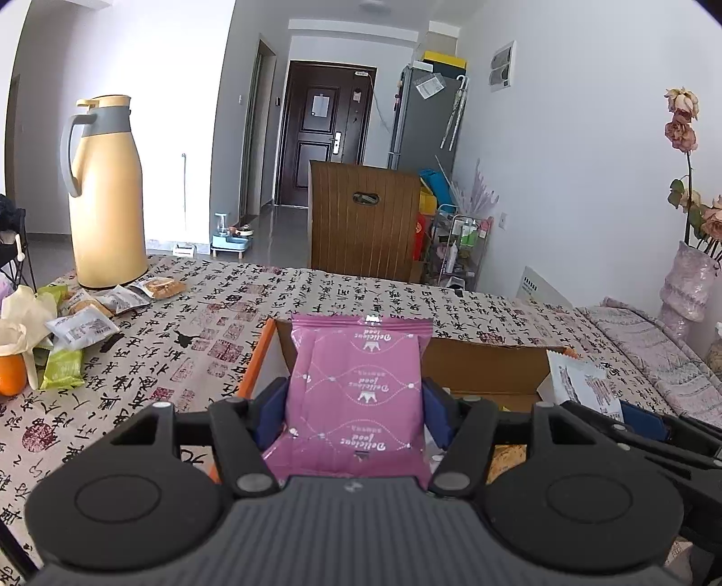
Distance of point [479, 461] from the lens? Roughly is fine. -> I'd say 0.07 m.
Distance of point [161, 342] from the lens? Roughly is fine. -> I'd say 0.35 m.
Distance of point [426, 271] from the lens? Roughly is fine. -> I'd say 2.04 m.
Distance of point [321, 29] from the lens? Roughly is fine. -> I'd say 3.21 m.
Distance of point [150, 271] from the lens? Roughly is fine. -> I'd say 0.50 m.
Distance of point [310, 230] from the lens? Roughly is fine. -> I'd say 1.04 m.
